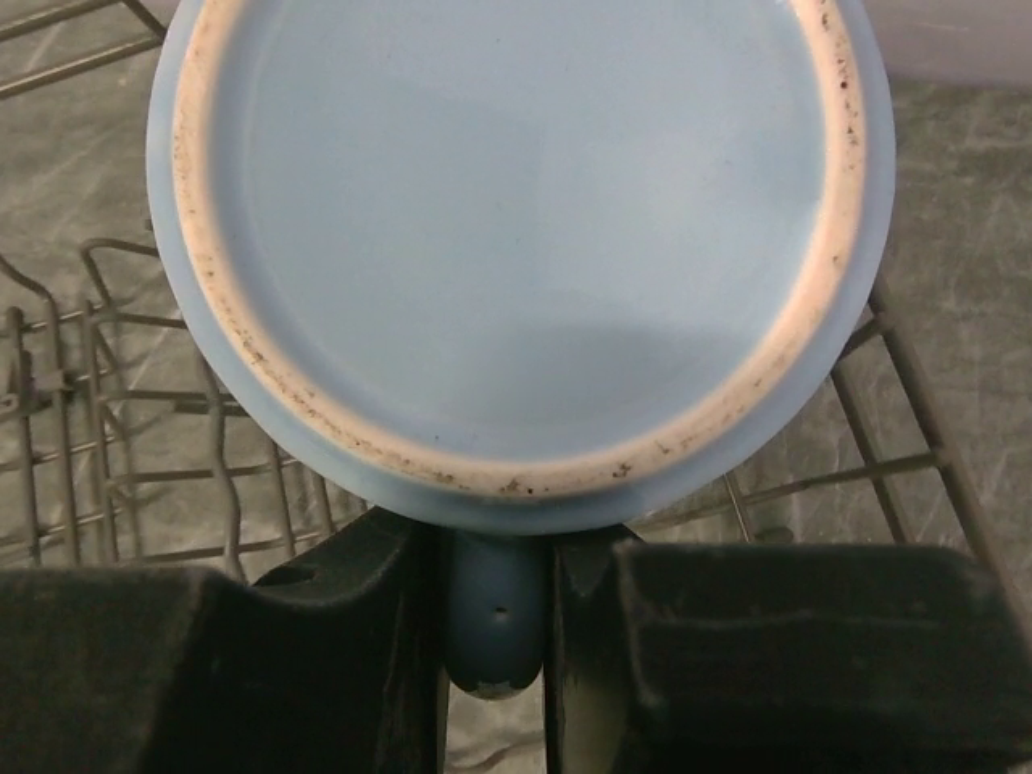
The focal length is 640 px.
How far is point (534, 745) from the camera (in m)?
0.208
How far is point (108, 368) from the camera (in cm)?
25.9
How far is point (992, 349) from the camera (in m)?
0.216
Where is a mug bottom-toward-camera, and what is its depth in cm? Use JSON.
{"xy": [518, 224], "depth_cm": 8.6}
